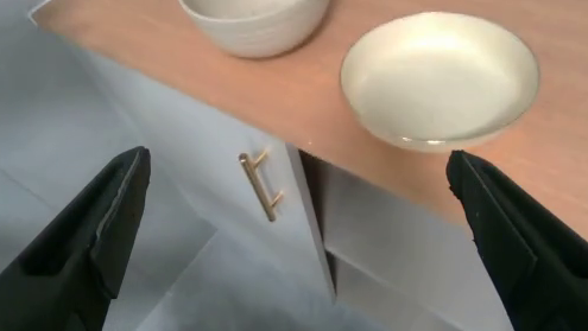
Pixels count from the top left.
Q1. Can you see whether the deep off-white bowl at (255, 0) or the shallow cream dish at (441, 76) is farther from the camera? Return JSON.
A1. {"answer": "deep off-white bowl"}

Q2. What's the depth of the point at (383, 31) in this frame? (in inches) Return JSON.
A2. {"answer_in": 12.7}

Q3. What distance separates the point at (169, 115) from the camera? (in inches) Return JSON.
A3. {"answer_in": 21.5}

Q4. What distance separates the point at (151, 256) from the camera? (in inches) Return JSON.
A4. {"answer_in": 37.9}

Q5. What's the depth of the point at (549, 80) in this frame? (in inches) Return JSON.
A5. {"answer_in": 10.8}

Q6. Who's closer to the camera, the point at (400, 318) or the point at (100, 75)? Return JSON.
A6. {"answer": "point at (100, 75)"}

